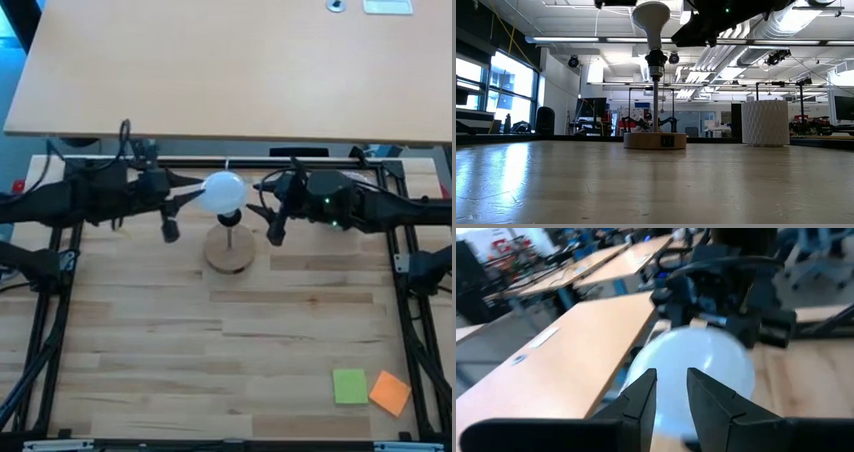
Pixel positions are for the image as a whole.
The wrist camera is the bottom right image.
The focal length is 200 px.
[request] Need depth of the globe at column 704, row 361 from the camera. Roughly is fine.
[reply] 14 cm.
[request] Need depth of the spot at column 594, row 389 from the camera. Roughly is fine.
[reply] 66 cm.
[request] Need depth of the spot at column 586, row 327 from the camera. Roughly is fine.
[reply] 109 cm.
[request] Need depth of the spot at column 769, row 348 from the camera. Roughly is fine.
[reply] 57 cm.
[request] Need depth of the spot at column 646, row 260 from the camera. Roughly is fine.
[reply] 209 cm.
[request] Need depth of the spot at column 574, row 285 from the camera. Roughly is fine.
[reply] 212 cm.
